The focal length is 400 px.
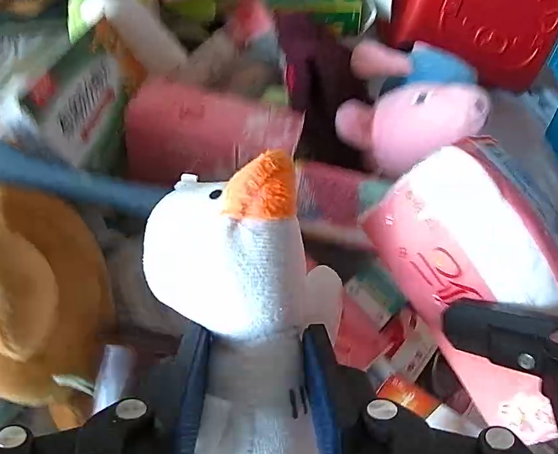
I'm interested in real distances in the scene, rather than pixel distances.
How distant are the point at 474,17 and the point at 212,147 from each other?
0.454 metres

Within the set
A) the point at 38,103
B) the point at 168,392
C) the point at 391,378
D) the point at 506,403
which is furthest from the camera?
the point at 391,378

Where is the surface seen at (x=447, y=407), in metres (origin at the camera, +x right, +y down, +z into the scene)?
(0.101, 0.105, 0.202)

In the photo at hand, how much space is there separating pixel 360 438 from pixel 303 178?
0.637 ft

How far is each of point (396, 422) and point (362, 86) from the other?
30.5 centimetres

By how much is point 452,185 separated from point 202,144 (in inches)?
6.59

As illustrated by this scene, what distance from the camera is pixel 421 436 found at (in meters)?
0.068

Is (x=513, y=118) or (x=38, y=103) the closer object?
(x=38, y=103)

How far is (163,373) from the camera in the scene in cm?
8.9

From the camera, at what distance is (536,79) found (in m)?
0.596

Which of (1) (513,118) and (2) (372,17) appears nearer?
(2) (372,17)

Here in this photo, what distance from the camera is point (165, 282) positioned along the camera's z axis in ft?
0.364

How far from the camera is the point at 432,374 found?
24.3cm

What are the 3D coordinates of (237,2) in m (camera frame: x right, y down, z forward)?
(-0.042, -0.245, 0.384)

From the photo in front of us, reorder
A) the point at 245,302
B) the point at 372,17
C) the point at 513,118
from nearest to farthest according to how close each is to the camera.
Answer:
the point at 245,302 < the point at 372,17 < the point at 513,118

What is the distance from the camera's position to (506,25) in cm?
46.2

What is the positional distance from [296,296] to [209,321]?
0.085 feet

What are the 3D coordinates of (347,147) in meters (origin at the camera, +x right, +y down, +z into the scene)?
(0.052, -0.059, 0.294)

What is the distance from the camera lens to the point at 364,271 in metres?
0.265

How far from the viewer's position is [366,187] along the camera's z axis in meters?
0.257

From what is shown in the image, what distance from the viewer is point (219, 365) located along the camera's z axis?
10.4cm

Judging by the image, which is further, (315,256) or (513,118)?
(513,118)

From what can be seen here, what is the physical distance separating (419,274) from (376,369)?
114mm
